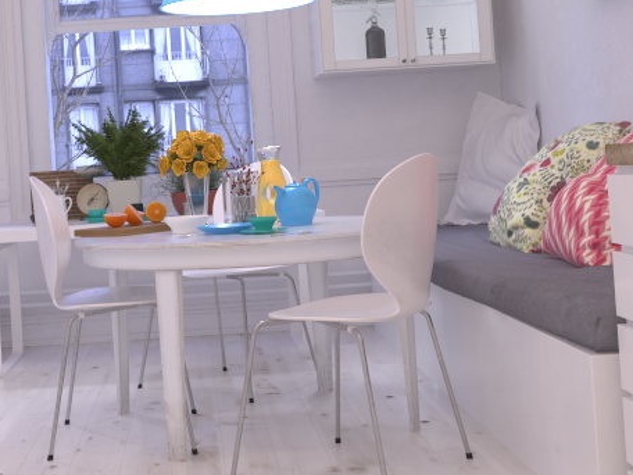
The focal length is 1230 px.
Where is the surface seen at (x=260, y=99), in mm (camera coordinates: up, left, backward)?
(694, 282, -6166)

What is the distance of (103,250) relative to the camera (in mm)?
3652

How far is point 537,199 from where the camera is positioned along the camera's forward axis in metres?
4.27

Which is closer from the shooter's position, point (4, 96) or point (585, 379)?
point (585, 379)

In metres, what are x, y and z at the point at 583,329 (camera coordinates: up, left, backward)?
(-0.20, -0.59, -2.81)

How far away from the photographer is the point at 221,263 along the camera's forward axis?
11.5ft

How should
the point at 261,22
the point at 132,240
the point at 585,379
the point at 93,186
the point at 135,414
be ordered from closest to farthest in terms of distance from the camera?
the point at 585,379 → the point at 132,240 → the point at 135,414 → the point at 93,186 → the point at 261,22

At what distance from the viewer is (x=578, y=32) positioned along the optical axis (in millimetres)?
5002

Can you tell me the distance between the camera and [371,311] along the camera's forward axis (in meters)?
3.37

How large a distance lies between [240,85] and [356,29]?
376 cm

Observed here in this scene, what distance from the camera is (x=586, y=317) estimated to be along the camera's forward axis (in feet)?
9.19

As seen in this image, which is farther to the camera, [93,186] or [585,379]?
[93,186]

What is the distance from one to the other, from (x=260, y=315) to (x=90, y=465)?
2.65m

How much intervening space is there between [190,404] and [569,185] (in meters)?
1.47

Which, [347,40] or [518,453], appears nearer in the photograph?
[518,453]

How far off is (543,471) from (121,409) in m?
1.62

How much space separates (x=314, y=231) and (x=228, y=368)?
156 cm

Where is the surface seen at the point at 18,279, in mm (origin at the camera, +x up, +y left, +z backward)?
(-202, 1401, -5738)

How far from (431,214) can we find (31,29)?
11.2ft

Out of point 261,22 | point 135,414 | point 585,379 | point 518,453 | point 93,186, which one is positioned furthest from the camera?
point 261,22

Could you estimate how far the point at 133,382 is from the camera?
193 inches

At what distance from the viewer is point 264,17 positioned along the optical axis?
20.2 ft

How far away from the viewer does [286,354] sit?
540 centimetres
